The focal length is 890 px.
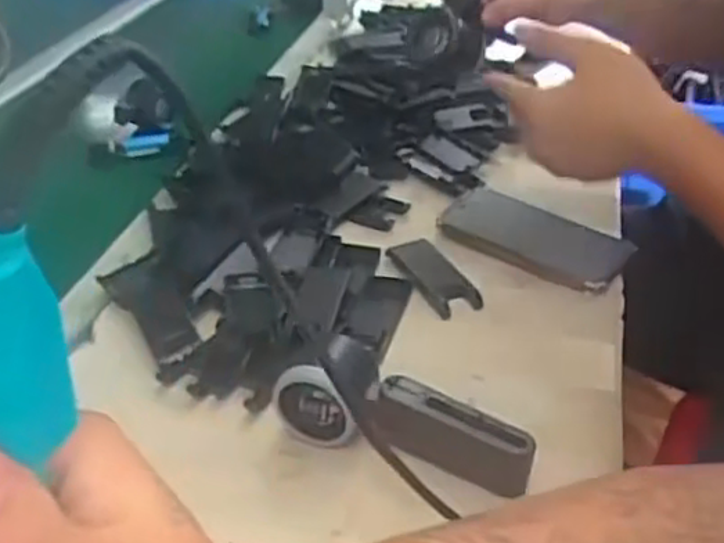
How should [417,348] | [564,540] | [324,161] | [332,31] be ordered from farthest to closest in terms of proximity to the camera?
[332,31]
[324,161]
[417,348]
[564,540]

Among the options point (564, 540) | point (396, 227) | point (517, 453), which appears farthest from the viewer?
point (396, 227)

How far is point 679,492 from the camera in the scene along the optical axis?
14.91 inches

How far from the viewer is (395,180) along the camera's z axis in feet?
2.984

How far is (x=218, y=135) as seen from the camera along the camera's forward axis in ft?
3.309

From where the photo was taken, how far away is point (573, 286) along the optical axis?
755 millimetres

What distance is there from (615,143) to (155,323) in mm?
377

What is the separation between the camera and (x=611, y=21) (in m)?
0.878

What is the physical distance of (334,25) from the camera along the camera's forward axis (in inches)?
52.11

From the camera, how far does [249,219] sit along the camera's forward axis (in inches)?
31.74

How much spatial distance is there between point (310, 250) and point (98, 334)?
0.695 ft

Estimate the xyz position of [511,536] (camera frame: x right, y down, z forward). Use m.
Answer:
(0.059, 0.105, 0.355)

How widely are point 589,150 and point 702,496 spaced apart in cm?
34.8

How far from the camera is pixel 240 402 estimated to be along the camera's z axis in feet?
2.038

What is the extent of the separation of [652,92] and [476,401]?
0.260 m

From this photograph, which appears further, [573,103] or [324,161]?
[324,161]

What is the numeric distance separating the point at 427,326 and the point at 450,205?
0.193 metres

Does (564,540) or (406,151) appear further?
(406,151)

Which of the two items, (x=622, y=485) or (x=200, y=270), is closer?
(x=622, y=485)

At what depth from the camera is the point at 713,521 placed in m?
0.371

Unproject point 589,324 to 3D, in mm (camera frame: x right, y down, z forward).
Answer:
(179, 42, 707)

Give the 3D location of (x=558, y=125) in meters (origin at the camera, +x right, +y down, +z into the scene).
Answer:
(0.148, -0.110, 0.673)

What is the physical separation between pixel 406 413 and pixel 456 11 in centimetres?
40.9
